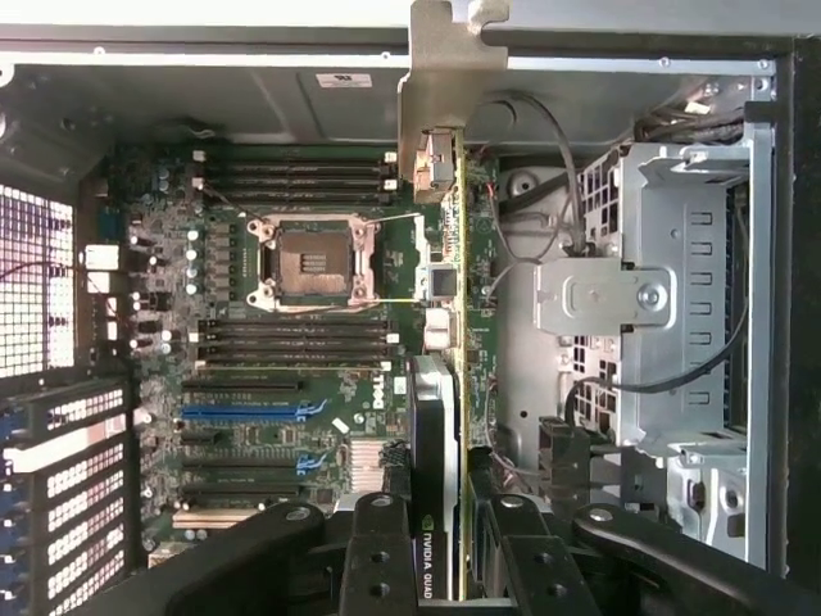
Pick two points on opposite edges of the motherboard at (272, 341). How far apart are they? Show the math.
Real span ≈ 28.5 cm
Edge pixels: (131, 355), (494, 319)
Span in the image = √((494 - 131)² + (355 - 319)²) = 365 px
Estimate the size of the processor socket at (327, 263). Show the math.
Real span ≈ 8.7 cm
Edge pixels: (258, 263), (370, 263)
Span in the image = 370 - 258 = 112 px
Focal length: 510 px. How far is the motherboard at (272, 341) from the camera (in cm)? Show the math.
Distance from the camera = focal length · real span / span in the image = 510 · 28.5 / 365 = 39.8 cm
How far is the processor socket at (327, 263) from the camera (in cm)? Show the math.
Distance from the camera = focal length · real span / span in the image = 510 · 8.7 / 112 = 39.6 cm
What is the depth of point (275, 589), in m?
0.09
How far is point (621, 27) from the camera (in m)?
0.25
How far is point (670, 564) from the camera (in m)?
0.09
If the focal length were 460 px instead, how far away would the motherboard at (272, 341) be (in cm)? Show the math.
Distance from the camera = focal length · real span / span in the image = 460 · 28.5 / 365 = 35.9 cm
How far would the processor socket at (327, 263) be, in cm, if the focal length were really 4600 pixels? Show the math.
Distance from the camera = focal length · real span / span in the image = 4600 · 8.7 / 112 = 357.3 cm
